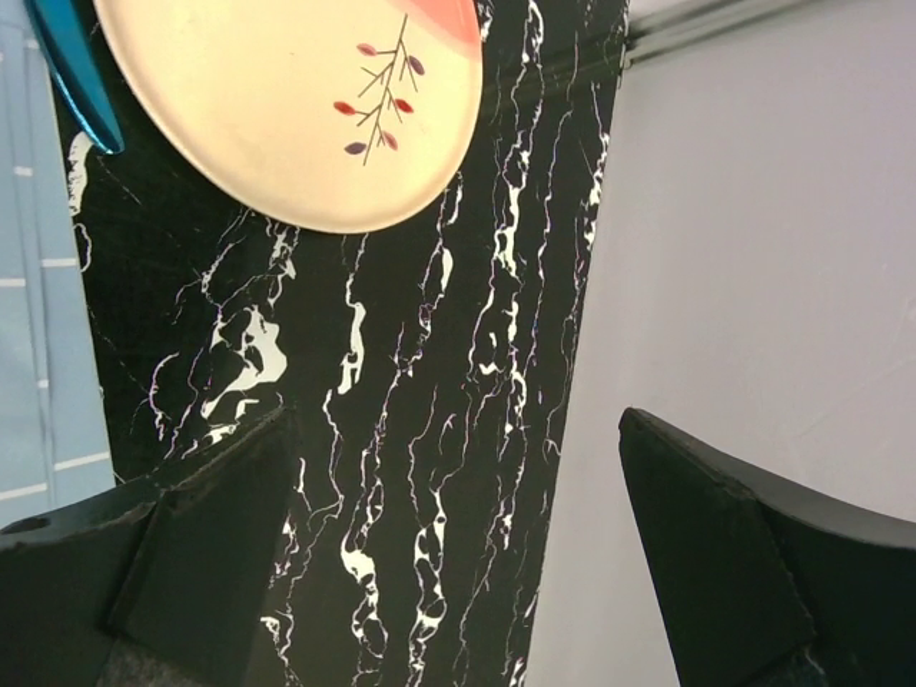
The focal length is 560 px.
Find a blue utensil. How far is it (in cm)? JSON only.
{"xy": [70, 73], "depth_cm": 22.1}
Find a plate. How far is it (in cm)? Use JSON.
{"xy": [288, 100], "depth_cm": 27.6}
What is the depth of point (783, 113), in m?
0.419
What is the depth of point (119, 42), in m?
0.225
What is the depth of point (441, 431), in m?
0.369
